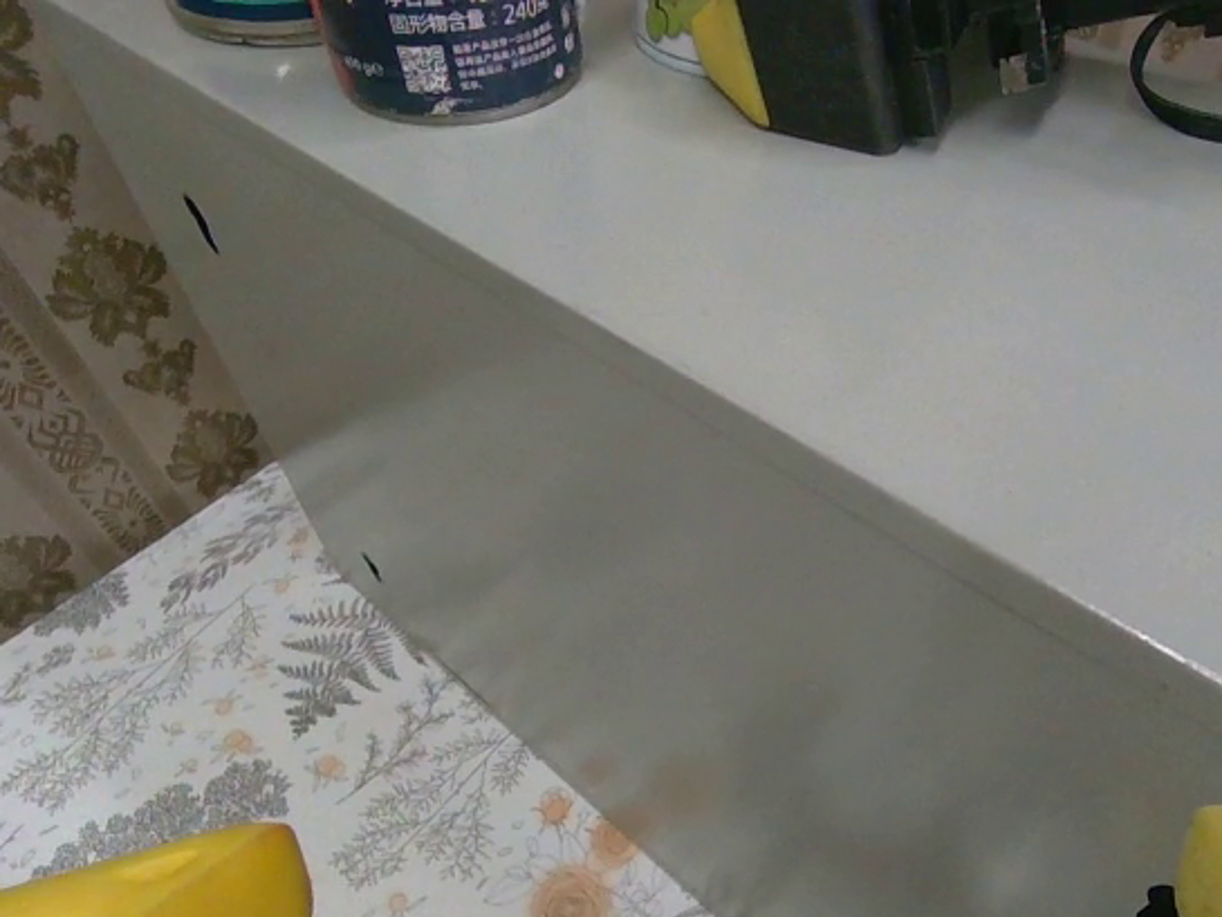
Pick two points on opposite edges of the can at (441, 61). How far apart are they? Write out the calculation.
Real size ≈ 6.8 cm
Edges: (332, 61), (579, 61)
Size in pixels = 579 - 332 = 247 px
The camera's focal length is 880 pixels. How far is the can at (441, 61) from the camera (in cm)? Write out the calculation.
Depth = focal length × real size / size in pixels = 880 × 6.8 / 247 = 24.2 cm
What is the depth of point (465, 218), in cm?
21.3
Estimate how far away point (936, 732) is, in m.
0.191
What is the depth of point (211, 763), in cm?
49.1
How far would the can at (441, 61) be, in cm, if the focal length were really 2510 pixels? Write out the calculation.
Depth = focal length × real size / size in pixels = 2510 × 6.8 / 247 = 69.1 cm
